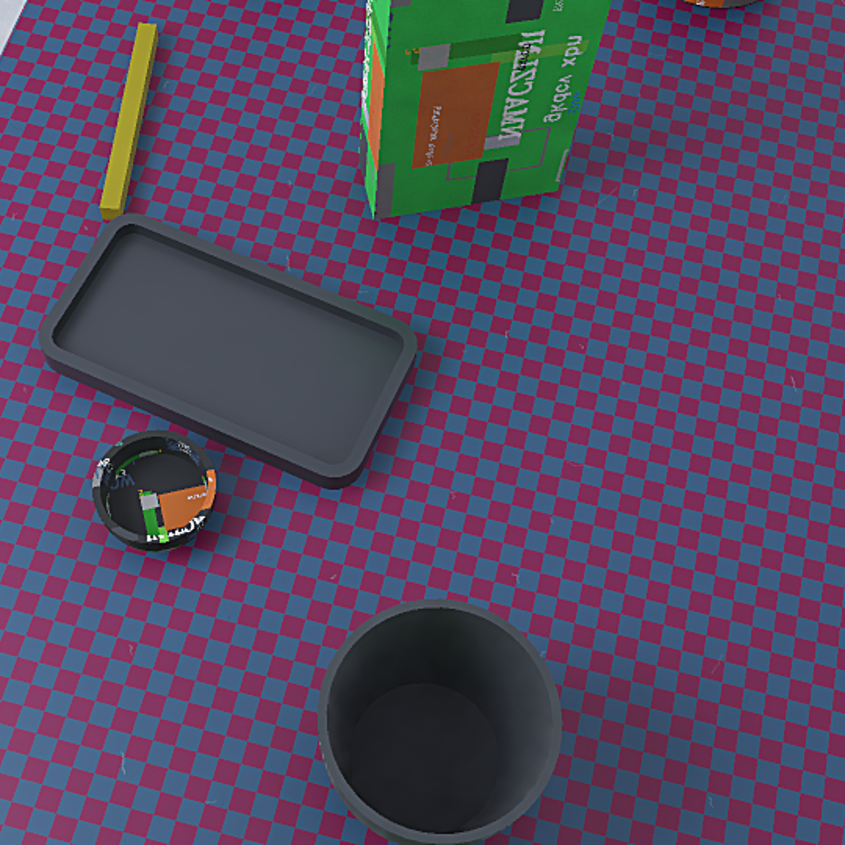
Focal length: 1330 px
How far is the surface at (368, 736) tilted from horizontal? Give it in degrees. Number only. 0
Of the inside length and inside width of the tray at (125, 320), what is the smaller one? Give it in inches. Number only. 2.9
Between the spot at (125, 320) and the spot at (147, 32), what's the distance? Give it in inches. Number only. 6.6
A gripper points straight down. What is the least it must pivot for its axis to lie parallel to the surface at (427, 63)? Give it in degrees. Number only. 0
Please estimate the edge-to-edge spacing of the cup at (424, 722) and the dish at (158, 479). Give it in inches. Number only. 3.7
